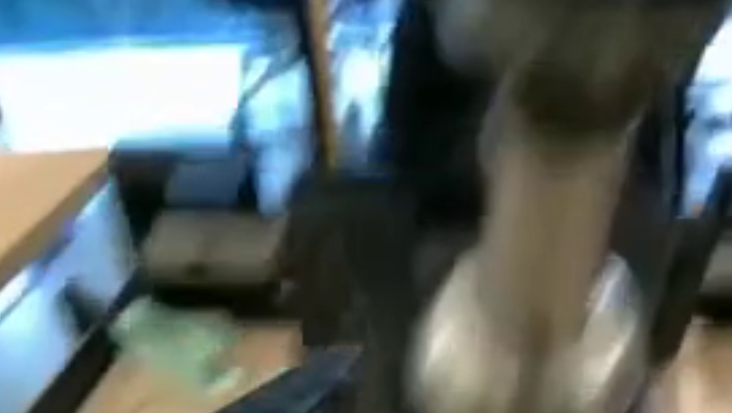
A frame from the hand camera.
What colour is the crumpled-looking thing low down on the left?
Pale green
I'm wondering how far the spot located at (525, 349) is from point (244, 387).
54.8 cm
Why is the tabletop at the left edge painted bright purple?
It isn't purple; it's light brown.
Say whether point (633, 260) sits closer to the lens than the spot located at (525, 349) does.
No
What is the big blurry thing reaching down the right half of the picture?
Unclear; a beige, column-like shape, pale at the bottom
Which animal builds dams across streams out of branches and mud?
A beaver
